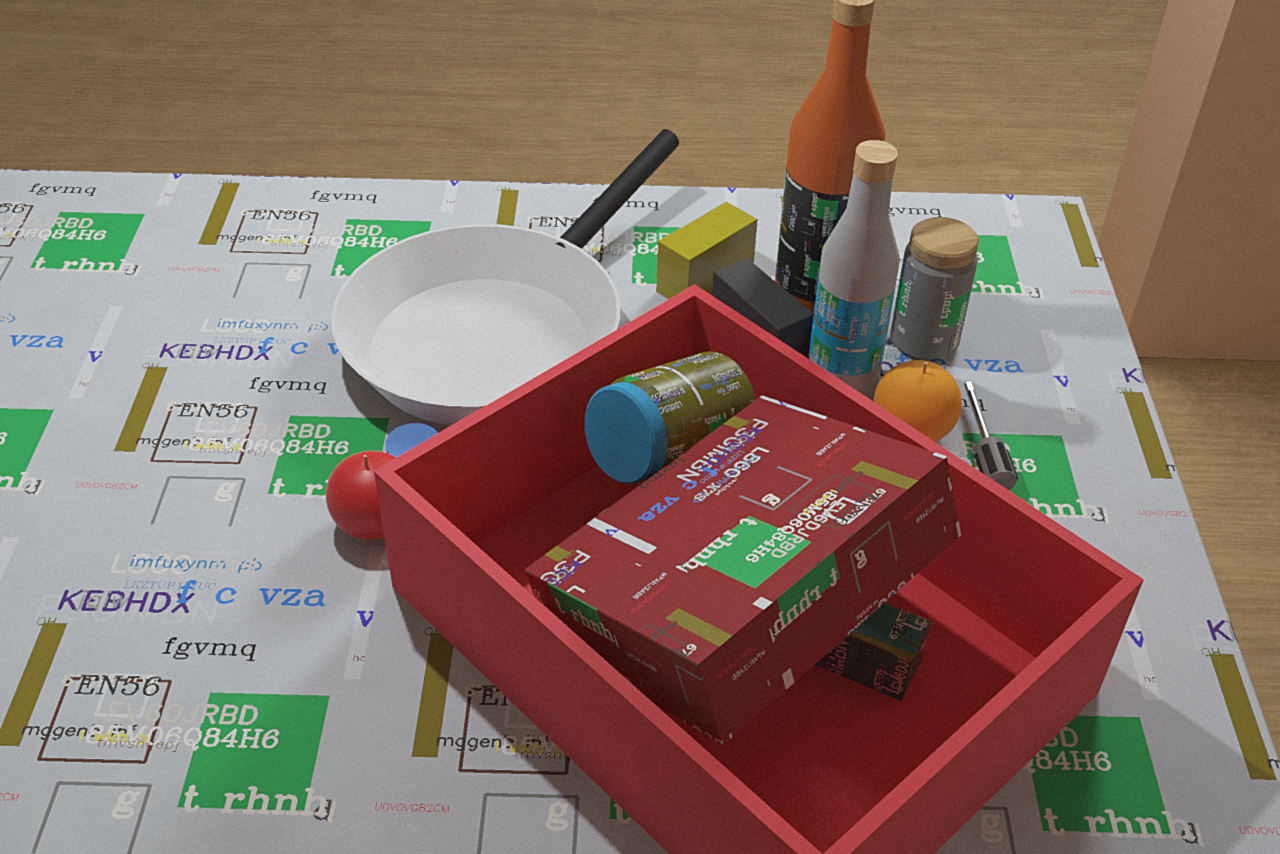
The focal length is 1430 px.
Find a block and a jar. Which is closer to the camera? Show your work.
Block: pixel (704, 249), depth ≈ 124.2 cm
Jar: pixel (662, 413), depth ≈ 96.7 cm
Compare the depths: 96.7 < 124.2
Closer: jar
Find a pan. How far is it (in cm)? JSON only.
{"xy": [482, 305], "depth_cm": 126.5}
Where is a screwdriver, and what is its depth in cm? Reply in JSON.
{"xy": [991, 449], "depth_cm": 111.4}
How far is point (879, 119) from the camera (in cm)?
112.8
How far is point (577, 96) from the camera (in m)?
3.047
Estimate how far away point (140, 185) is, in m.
1.397
